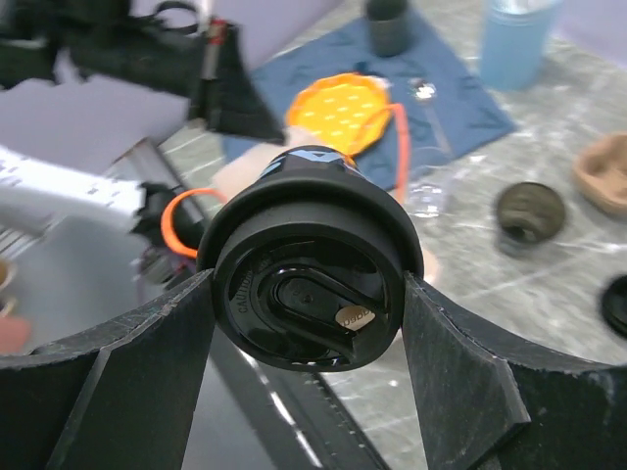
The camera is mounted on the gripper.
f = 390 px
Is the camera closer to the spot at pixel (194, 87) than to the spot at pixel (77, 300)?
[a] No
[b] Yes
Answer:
[b] Yes
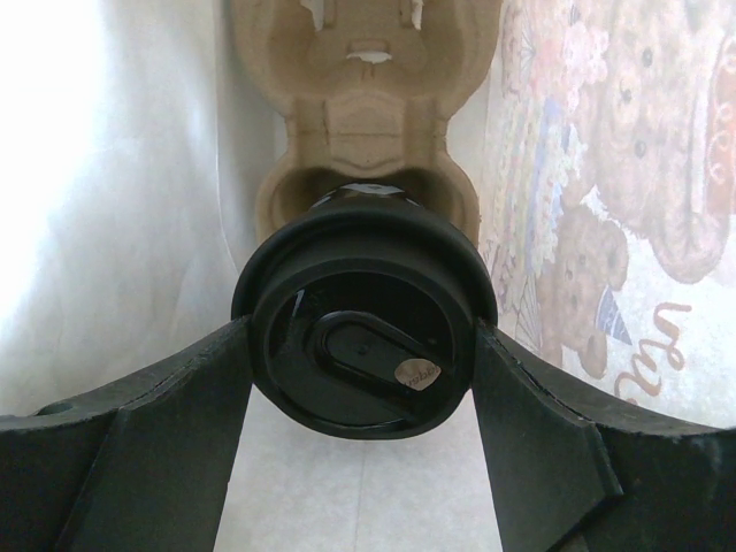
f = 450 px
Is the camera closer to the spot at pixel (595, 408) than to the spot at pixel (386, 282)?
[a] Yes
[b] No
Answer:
[a] Yes
